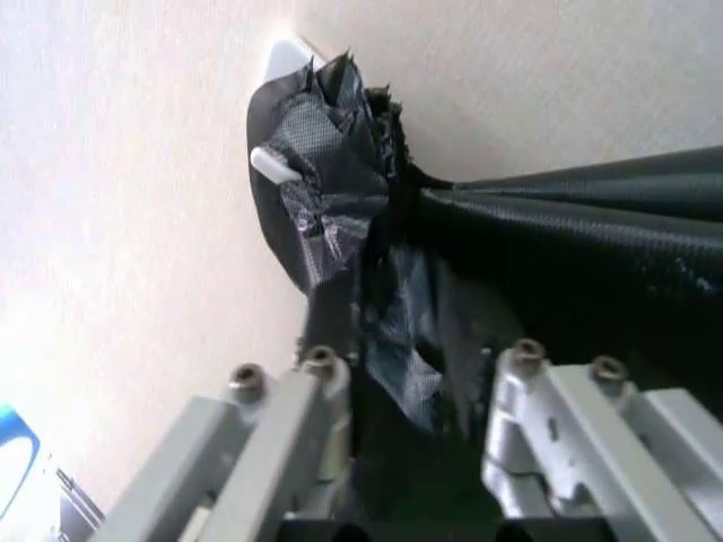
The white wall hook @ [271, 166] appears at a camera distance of 13.4 cm.
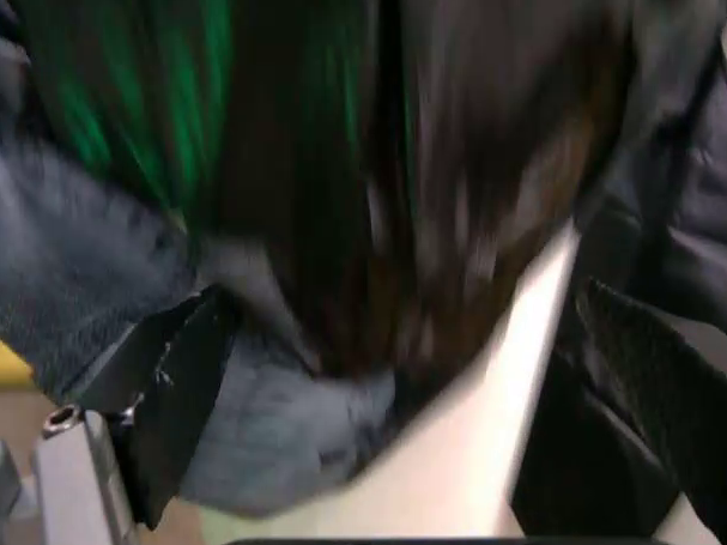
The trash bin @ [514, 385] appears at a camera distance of 35.4 cm.
